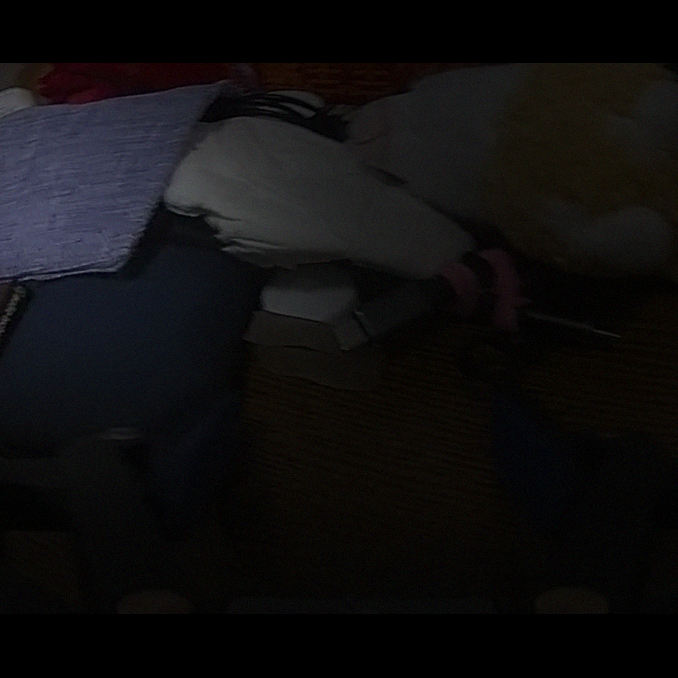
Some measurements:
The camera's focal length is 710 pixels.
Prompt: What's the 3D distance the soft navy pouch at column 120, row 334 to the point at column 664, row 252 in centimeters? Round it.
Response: About 14 centimeters

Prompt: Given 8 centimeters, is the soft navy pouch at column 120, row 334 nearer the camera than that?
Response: No

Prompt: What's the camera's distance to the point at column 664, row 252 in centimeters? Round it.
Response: About 16 centimeters

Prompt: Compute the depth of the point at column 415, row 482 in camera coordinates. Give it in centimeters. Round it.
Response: About 18 centimeters

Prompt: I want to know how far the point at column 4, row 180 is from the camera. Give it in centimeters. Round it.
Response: About 23 centimeters

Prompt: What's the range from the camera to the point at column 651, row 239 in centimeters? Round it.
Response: About 16 centimeters

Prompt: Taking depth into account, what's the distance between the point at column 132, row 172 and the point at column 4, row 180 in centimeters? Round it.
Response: About 6 centimeters

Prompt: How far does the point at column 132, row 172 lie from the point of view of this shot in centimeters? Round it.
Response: About 21 centimeters

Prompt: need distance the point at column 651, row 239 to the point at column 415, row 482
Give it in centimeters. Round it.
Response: About 8 centimeters

